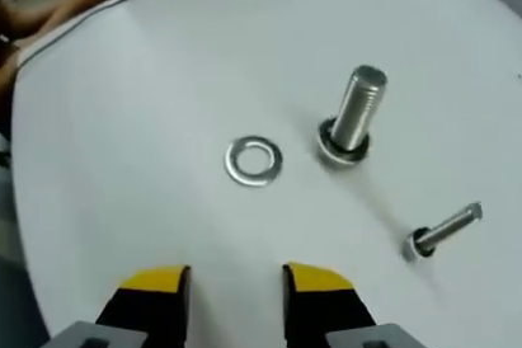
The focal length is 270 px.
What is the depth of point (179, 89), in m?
0.216
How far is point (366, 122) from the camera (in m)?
0.135
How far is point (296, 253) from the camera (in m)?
0.137
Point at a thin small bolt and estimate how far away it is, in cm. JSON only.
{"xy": [442, 230], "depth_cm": 10.1}
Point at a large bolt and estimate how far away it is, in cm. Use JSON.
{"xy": [356, 116], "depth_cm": 13.3}
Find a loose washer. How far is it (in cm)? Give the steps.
Position in the image: (254, 159)
Endpoints: (224, 156), (281, 166)
Size in the image = √((281 - 224)² + (166 - 156)²) = 58 px
Actual size ≈ 3.7 cm
Distance = focal length × actual size / size in the image = 270 × 3.7 / 58 = 17.2 cm
